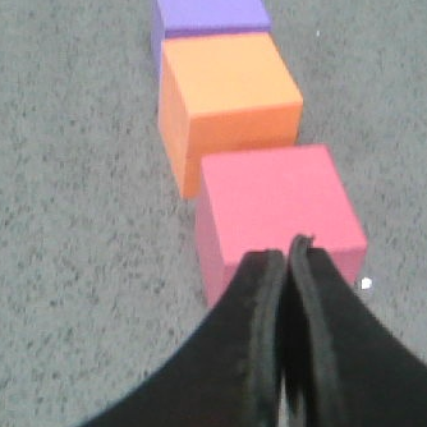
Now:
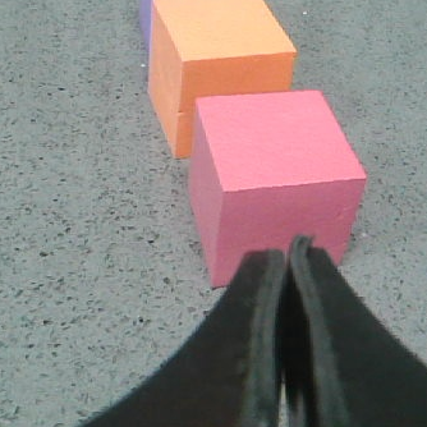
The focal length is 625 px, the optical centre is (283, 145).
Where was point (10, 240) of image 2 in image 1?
[21, 289]
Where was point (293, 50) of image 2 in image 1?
[300, 99]
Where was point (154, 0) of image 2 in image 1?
[163, 44]
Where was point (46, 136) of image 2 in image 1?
[57, 175]
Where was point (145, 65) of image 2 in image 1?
[155, 97]
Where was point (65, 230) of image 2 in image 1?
[74, 278]
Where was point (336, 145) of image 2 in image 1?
[338, 207]
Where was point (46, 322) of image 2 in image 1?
[54, 378]
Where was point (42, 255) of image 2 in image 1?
[52, 304]
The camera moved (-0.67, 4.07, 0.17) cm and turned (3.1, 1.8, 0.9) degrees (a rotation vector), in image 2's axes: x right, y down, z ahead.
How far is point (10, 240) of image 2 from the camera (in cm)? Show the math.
Same point in image 1: (21, 289)
Lens distortion: small
Corrected for the turn = (21, 289) rotated by (-3.1, -1.8, -0.9) degrees = (-4, 332)
Shift in y = 332 − 240 = 92 px
Pixels from centre = 332 − 145 = 187 px
Depth = (focal length × move down − pixels from centre × move ahead) / shift = (625 × 4.07 − 187 × 0.17) / 92 = (2543.75 − 31.79) / 92 = 2511.96 / 92 = 27.3 cm
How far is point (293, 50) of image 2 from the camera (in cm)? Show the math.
Same point in image 1: (300, 99)
Lens distortion: small
Corrected for the turn = (300, 99) rotated by (-3.1, -1.8, -0.9) degrees = (280, 133)
Shift in y = 133 − 50 = 83 px
Pixels from centre = 133 − 145 = -12 px
Depth = (focal length × move down − pixels from centre × move ahead) / shift = (625 × 4.07 − (-12) × 0.17) / 83 = (2543.75 − (-2.04)) / 83 = 2545.79 / 83 = 30.7 cm
